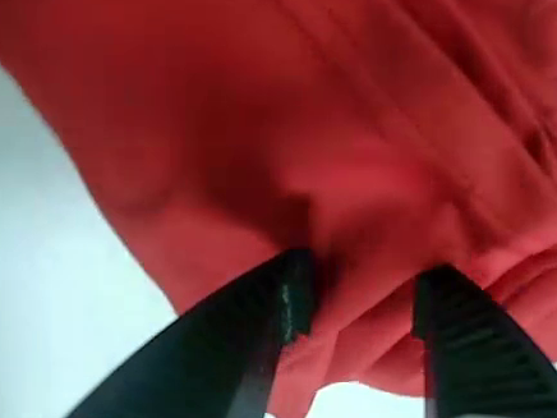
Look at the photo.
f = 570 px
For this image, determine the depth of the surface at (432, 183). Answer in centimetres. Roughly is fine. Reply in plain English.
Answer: The depth of the surface at (432, 183) is 12 cm.
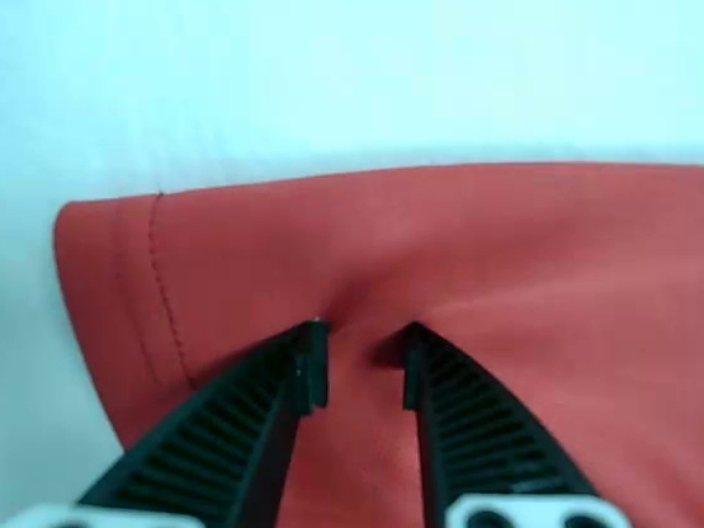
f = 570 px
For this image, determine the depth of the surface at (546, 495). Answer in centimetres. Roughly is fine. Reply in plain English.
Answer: The depth of the surface at (546, 495) is 8 cm.
